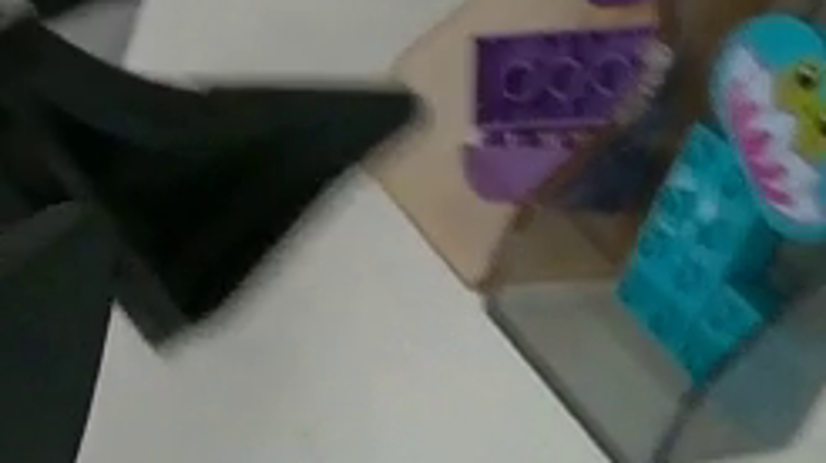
The real-world width of the purple brick at (535, 78) is close to thirty-one millimetres.
Seen from the camera, the purple brick at (535, 78) lies at a depth of four hundred twenty-nine millimetres.
